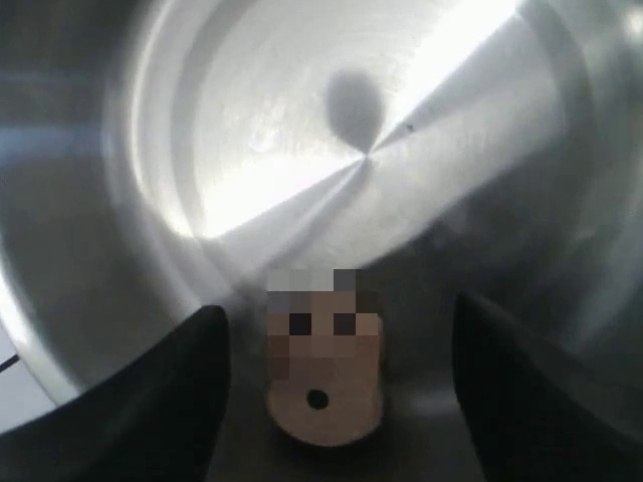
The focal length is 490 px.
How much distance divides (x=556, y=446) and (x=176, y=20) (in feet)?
0.437

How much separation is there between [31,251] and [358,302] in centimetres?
8.5

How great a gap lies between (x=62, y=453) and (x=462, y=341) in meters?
0.081

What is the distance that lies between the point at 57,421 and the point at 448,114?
11.1cm

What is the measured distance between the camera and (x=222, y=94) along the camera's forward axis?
143 millimetres

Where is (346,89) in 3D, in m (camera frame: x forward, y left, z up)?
(0.137, -0.007, 0.036)

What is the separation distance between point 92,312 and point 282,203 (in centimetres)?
5.8

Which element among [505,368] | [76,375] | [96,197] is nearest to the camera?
[505,368]

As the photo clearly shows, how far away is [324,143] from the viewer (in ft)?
0.461

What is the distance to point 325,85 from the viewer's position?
13.7cm

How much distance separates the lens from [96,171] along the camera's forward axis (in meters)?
0.140

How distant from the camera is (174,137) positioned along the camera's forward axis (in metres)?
0.147

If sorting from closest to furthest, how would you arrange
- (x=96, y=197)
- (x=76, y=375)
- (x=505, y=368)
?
(x=505, y=368) < (x=76, y=375) < (x=96, y=197)

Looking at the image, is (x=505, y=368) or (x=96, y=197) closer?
(x=505, y=368)

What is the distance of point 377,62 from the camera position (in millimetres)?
134

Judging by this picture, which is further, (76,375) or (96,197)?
(96,197)

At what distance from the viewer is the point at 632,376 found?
0.386 ft

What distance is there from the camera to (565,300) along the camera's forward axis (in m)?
0.135

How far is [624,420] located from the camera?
63 mm

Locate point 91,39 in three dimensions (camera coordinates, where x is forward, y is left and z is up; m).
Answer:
(0.130, 0.059, 0.047)

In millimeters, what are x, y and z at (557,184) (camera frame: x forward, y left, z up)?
(132, -62, 10)

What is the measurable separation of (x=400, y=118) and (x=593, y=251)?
62 mm

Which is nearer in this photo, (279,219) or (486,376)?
(486,376)
